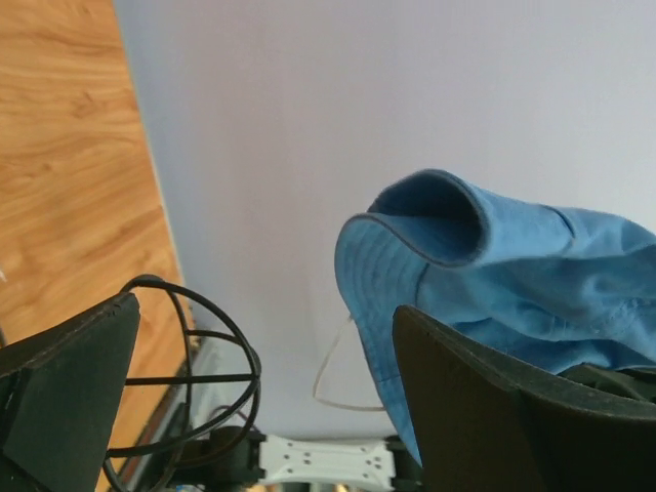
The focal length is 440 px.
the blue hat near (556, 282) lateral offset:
140 mm to the right
